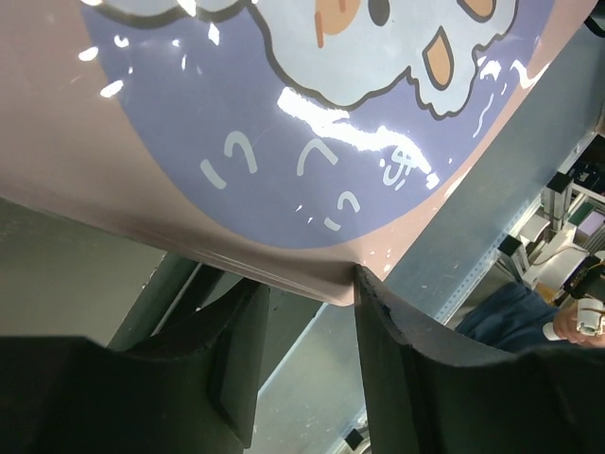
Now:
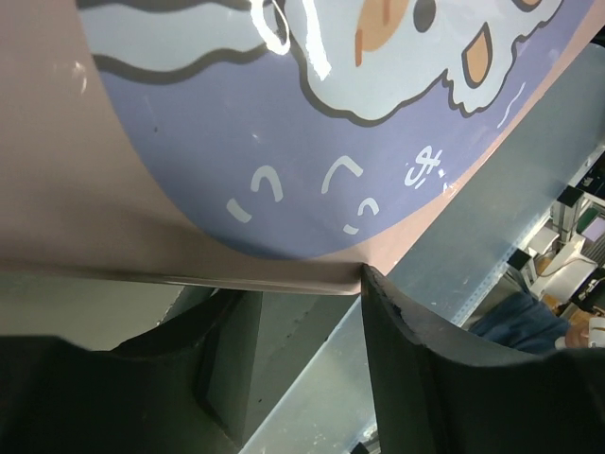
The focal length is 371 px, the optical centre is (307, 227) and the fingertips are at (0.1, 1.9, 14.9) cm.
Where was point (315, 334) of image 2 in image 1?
[302, 309]
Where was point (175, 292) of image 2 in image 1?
[159, 256]
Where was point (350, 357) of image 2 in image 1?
[340, 337]
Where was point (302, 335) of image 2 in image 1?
[289, 309]
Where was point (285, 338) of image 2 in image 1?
[272, 310]
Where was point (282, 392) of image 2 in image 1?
[271, 367]
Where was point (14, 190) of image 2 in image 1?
out of view
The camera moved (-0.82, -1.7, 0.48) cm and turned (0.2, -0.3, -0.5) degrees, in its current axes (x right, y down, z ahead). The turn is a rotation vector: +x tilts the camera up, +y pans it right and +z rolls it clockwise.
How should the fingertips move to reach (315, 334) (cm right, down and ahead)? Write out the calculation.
Match in image 1: (302, 309)
Lens distortion: small
Without the rotation = (302, 309) rotated by (-0.2, 0.3, 0.5) degrees = (303, 310)
Shift in y = 310 - 334 = -24 px
Pixels from centre = 310 - 227 = 83 px
Depth = (focal length × move down - pixels from centre × move ahead) / shift = (371 × (-1.7) - 83 × 0.48) / (-24) = (-630.7 - 39.84) / (-24) = -670.54 / (-24) = 27.9 cm
Right of the camera = (x - centre x) × depth / focal length = (315 - 307) × 27.9 / 371 = 0.6 cm
Down from the camera = (y - centre y) × depth / focal length = (334 - 227) × 27.9 / 371 = 8.0 cm
From the fingertips = (right, down, depth) - fingertips = (0.6, 8.0, 27.9) - (0.1, 1.9, 14.9) = (0.5, 6.1, 13.0) cm
Between the fingers? no
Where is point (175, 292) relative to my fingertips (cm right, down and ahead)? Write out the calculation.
Match in image 1: (159, 256)
Lens distortion: small
Without the rotation = (159, 256) rotated by (-0.2, 0.3, 0.5) degrees = (161, 256)
Shift in y = 256 - 292 = -36 px
Pixels from centre = 256 - 227 = 29 px
Depth = (focal length × move down - pixels from centre × move ahead) / shift = (371 × (-1.7) - 29 × 0.48) / (-36) = (-630.7 - 13.92) / (-36) = -644.62 / (-36) = 17.9 cm
Right of the camera = (x - centre x) × depth / focal length = (175 - 307) × 17.9 / 371 = -6.4 cm
Down from the camera = (y - centre y) × depth / focal length = (292 - 227) × 17.9 / 371 = 3.1 cm
From the fingertips = (right, down, depth) - fingertips = (-6.4, 3.1, 17.9) - (0.1, 1.9, 14.9) = (-6.5, 1.2, 3.0) cm
Between the fingers? no
